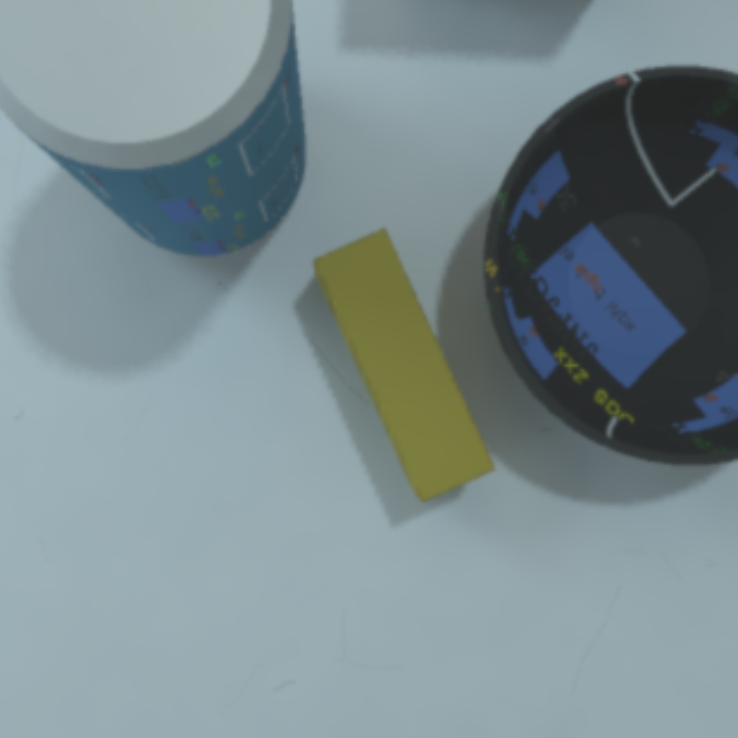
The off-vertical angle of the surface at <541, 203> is 44°.
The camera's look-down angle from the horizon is 87°.
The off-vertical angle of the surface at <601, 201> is 57°.
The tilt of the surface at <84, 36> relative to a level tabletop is 0°.
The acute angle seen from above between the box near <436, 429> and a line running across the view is 66°.
